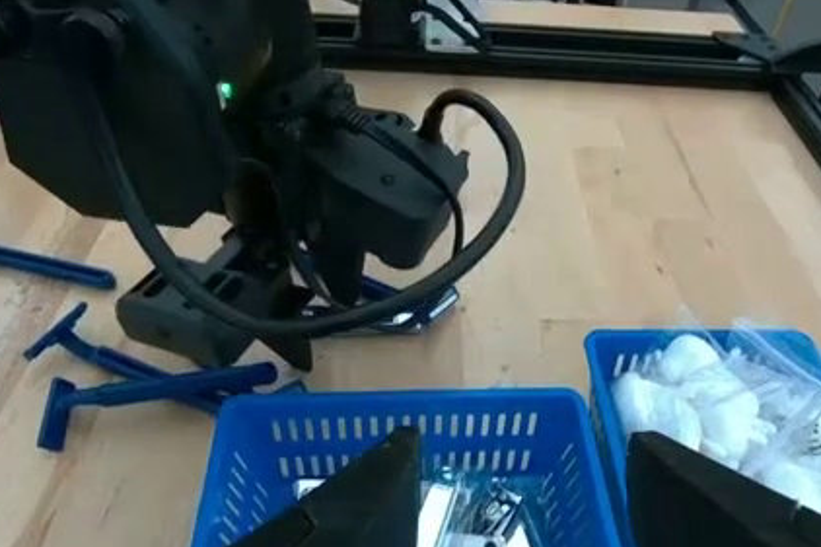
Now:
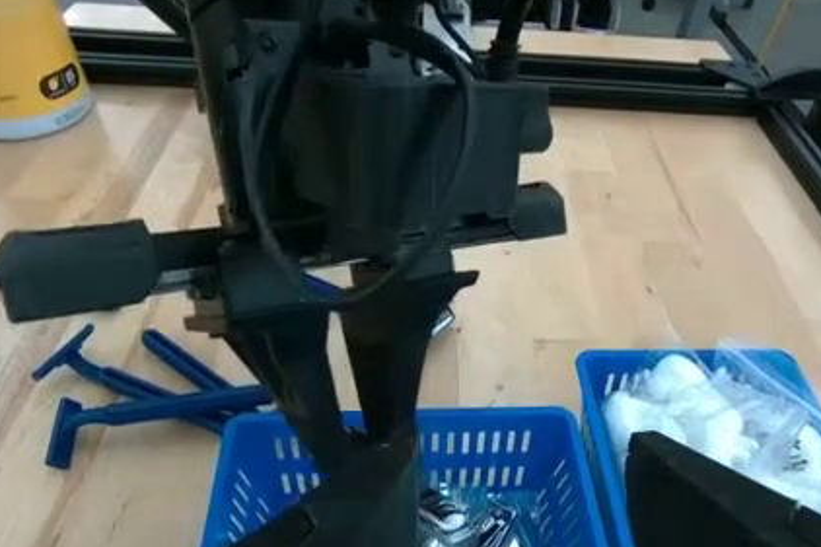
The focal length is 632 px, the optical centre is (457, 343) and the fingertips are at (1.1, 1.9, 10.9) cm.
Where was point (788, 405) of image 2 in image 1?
[808, 388]
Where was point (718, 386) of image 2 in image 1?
[733, 367]
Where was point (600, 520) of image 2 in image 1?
[609, 506]
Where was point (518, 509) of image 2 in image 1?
[524, 493]
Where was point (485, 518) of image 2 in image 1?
[489, 503]
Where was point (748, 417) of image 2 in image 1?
[764, 400]
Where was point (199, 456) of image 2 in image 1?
[194, 437]
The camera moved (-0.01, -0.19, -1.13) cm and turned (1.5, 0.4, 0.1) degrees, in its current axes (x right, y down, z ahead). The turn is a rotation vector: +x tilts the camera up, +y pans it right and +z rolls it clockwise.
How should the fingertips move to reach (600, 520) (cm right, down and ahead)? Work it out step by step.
Match in image 1: (609, 506)
Lens distortion: small
Corrected for the turn = (609, 506) rotated by (-1.5, -0.4, -0.1) degrees = (606, 523)
Parallax in x = 606 - 600 = 6 px, too small to triangulate
Depth by eye ≈ 24.5 cm
Right of the camera = (x - centre x) · depth / focal length = (600 - 457) · 24.5 / 632 = 5.5 cm
Down from the camera = (y - centre y) · depth / focal length = (520 - 343) · 24.5 / 632 = 6.9 cm
Offset = (right, down, depth) - fingertips = (5.5, 6.9, 24.5) - (1.1, 1.9, 10.9) = (4.4, 5.0, 13.6) cm
Would the fingertips close on that exact spot? no
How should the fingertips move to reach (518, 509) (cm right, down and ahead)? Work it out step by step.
Match in image 1: (524, 493)
Lens distortion: small
Corrected for the turn = (524, 493) rotated by (-1.5, -0.4, -0.1) degrees = (520, 510)
Parallax in x = 520 - 518 = 2 px, too small to triangulate
Depth by eye ≈ 30.0 cm
Right of the camera = (x - centre x) · depth / focal length = (518 - 457) · 30.0 / 632 = 2.9 cm
Down from the camera = (y - centre y) · depth / focal length = (509 - 343) · 30.0 / 632 = 7.9 cm
Offset = (right, down, depth) - fingertips = (2.9, 7.9, 30.0) - (1.1, 1.9, 10.9) = (1.8, 6.0, 19.1) cm
Would the fingertips close on that exact spot? no
